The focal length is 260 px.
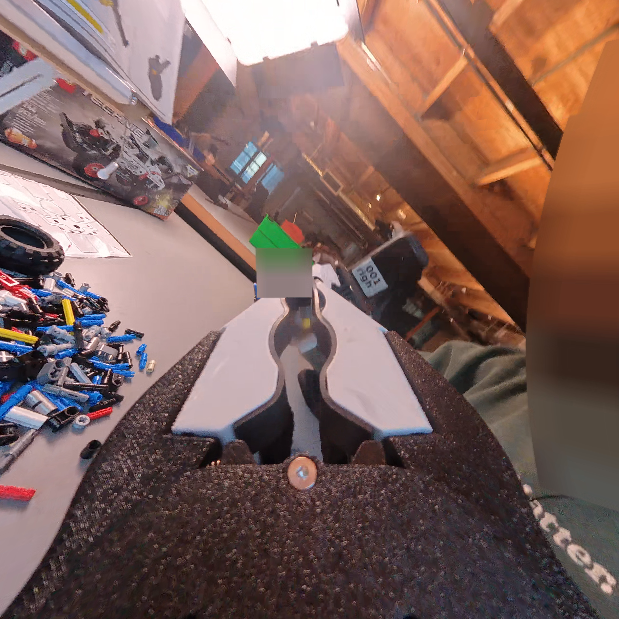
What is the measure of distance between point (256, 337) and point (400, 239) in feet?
0.746

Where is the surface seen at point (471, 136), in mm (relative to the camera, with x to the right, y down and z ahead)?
(2159, -2300, 3453)

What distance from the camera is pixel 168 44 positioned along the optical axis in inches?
11.80

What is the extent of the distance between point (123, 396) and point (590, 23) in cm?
352.2

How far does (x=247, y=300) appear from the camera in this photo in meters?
0.600

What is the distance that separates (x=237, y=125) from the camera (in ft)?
13.925

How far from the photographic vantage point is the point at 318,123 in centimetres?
460.1

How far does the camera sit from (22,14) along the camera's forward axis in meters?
0.159

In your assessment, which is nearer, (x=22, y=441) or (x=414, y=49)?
(x=22, y=441)

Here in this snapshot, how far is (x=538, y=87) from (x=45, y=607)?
3.904 m

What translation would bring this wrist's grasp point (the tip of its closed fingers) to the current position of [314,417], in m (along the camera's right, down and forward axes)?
(0.007, 0.182, 0.248)

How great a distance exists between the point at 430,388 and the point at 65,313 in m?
0.263

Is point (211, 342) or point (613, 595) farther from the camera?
point (613, 595)

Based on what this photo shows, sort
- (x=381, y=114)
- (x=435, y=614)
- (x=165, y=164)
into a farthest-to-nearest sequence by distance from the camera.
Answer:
(x=381, y=114), (x=165, y=164), (x=435, y=614)

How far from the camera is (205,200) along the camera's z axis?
840 mm

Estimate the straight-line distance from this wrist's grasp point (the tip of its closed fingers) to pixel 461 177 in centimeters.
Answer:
456.7

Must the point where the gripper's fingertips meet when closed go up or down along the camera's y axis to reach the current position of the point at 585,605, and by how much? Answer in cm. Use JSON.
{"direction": "down", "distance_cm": 6.1}

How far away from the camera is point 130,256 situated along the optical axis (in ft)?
1.193

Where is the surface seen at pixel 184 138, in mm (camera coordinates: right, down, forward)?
(-403, -551, 837)

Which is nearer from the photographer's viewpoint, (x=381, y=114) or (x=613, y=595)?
(x=613, y=595)

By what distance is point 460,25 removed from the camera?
2.073m

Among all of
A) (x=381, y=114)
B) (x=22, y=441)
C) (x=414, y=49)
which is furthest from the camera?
(x=381, y=114)

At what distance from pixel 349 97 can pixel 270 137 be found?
1.658 m

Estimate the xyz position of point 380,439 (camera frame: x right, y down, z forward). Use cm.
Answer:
(1.7, 3.2, 6.3)

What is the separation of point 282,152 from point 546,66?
3.750 metres

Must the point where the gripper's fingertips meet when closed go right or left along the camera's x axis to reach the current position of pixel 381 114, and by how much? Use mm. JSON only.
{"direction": "right", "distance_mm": 1036}

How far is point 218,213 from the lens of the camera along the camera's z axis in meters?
0.817
